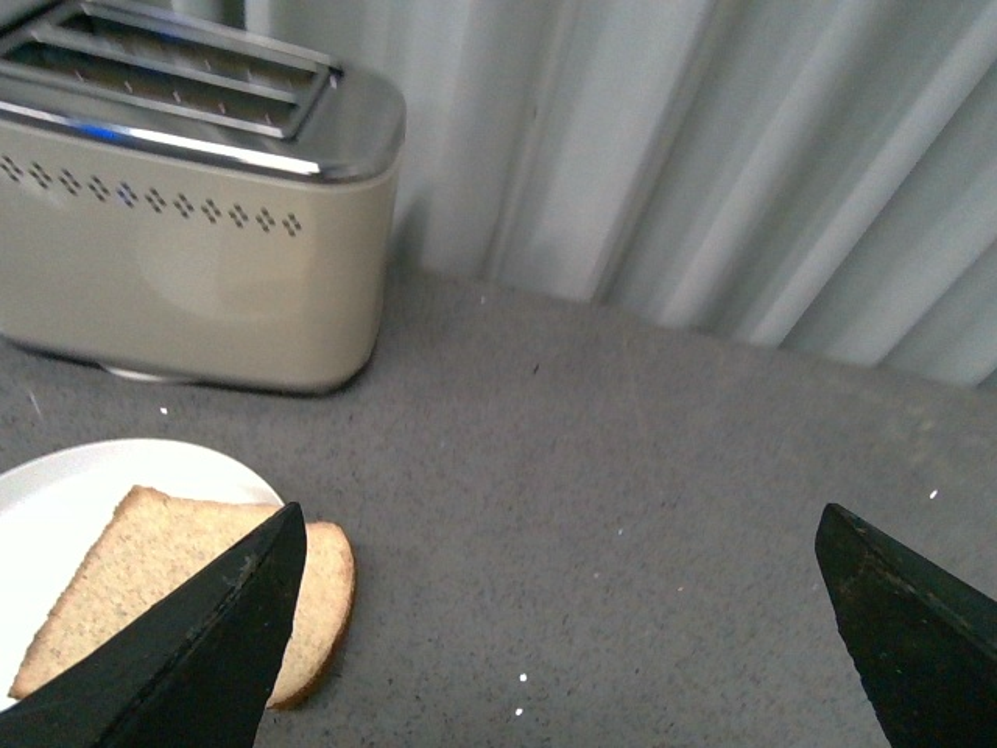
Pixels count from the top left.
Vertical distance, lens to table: 33.5 cm.
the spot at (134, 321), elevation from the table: 5.9 cm.
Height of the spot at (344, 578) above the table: 3.8 cm.
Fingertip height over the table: 25.4 cm.
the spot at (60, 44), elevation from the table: 18.6 cm.
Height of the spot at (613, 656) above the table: 0.0 cm.
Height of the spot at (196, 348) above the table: 4.4 cm.
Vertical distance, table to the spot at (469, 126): 13.7 cm.
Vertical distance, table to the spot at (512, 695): 0.0 cm.
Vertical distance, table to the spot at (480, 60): 19.0 cm.
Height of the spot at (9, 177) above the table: 14.5 cm.
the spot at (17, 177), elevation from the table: 14.6 cm.
